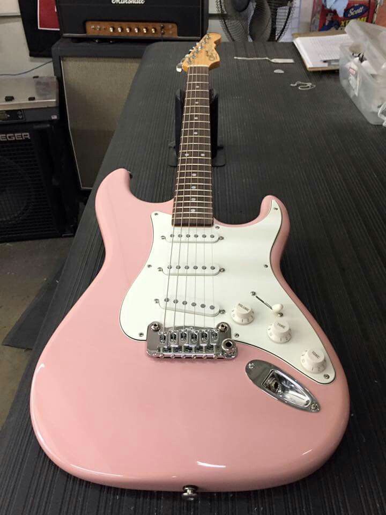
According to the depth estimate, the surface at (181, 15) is 63 inches from the camera.
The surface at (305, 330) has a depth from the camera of 28 inches.
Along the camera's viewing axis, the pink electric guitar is 28 inches out.
